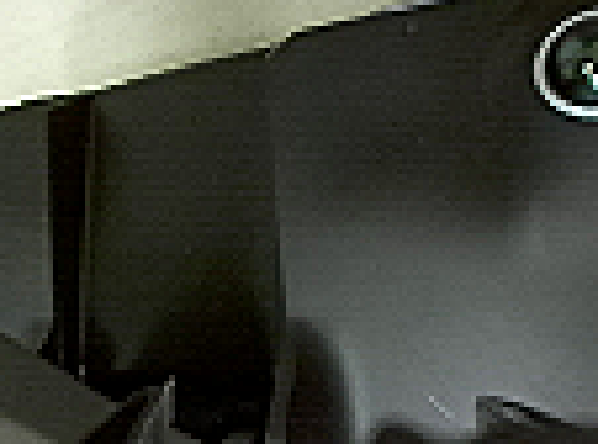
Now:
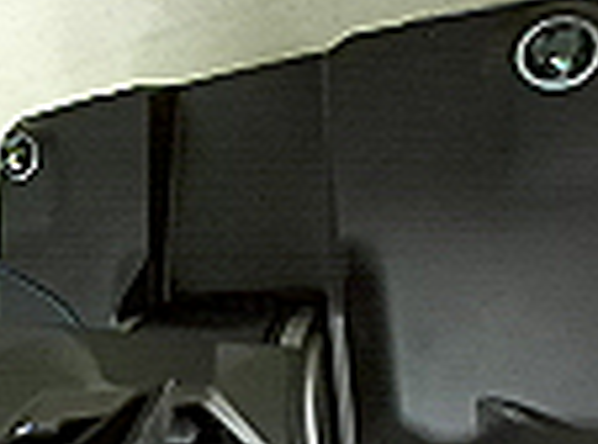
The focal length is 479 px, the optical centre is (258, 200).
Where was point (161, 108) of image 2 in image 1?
[61, 129]
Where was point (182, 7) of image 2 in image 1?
out of view
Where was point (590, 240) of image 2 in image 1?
out of view
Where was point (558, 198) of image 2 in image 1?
[592, 276]
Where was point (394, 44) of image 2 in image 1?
[359, 43]
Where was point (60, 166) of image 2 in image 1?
out of view
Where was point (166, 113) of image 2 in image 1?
[71, 134]
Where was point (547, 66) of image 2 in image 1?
[580, 82]
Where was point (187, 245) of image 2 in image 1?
[107, 304]
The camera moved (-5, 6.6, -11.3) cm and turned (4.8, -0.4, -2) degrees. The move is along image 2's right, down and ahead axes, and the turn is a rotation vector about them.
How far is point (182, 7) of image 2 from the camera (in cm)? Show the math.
Same point in image 1: out of view, so can't triangulate
Estimated depth ≈ 79.9 cm
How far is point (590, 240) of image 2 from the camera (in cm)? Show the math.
Same point in image 1: out of view, so can't triangulate
Estimated depth ≈ 33.9 cm
